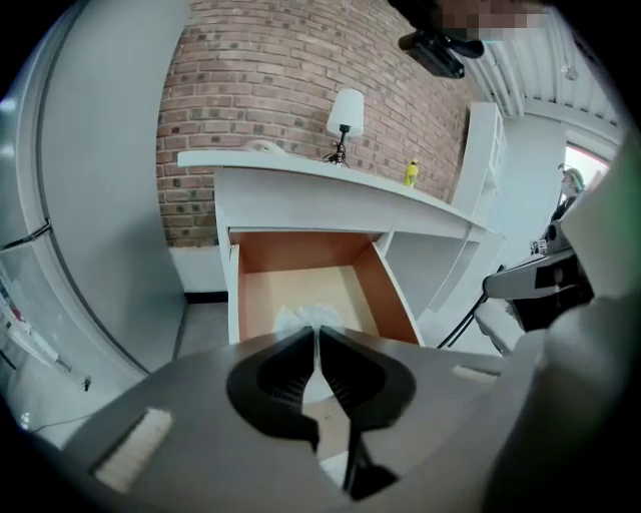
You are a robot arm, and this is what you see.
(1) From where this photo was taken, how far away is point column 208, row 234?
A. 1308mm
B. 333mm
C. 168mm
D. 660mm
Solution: D
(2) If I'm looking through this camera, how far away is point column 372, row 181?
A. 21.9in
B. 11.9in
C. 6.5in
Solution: C
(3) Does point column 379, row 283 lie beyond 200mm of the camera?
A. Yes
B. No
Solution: A
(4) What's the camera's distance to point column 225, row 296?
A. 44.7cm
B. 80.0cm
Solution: B
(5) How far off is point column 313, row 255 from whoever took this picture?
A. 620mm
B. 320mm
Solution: B
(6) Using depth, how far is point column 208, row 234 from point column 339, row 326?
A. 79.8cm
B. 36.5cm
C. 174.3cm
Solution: A
